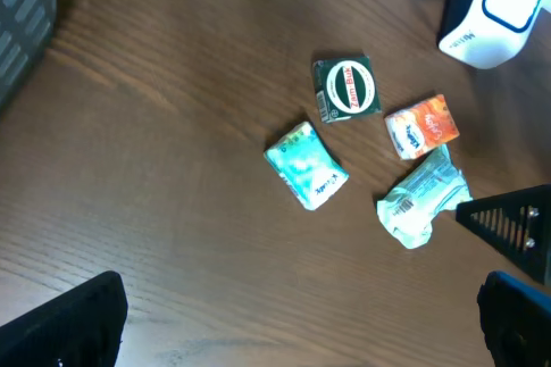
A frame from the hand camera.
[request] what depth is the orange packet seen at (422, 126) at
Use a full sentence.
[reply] From where the picture was taken, the orange packet seen at (422, 126) is about 41.1cm away.
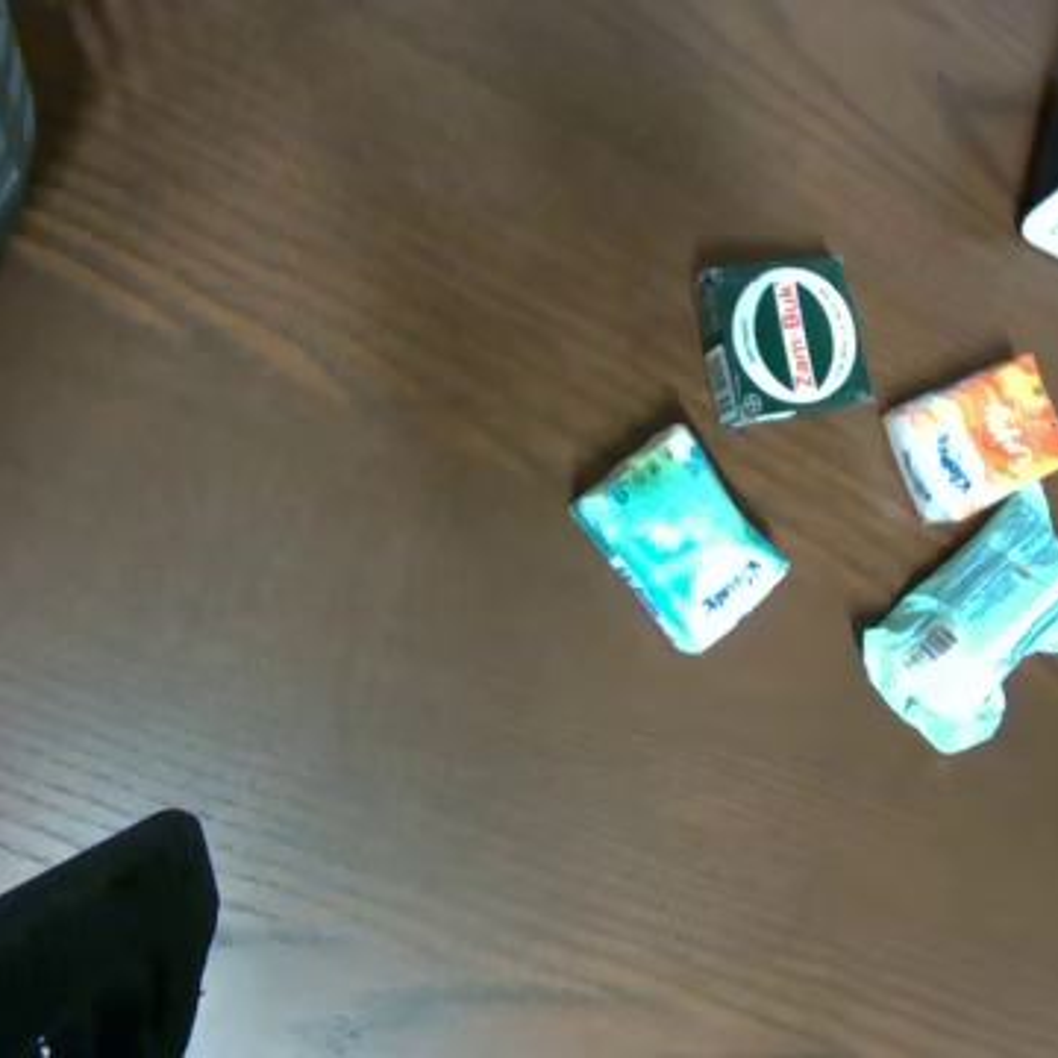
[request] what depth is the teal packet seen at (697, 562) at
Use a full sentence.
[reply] From where the picture was taken, the teal packet seen at (697, 562) is about 36.0cm away.
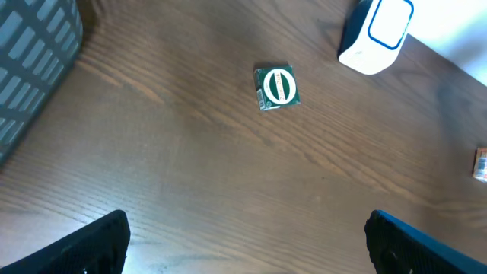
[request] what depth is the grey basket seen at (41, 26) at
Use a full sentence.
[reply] From where the picture was taken, the grey basket seen at (41, 26) is about 20.0cm away.
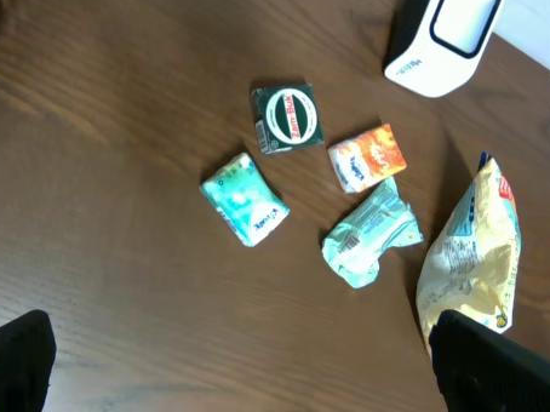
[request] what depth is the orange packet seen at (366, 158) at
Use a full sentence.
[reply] From where the picture was taken, the orange packet seen at (366, 158) is about 41.4cm away.
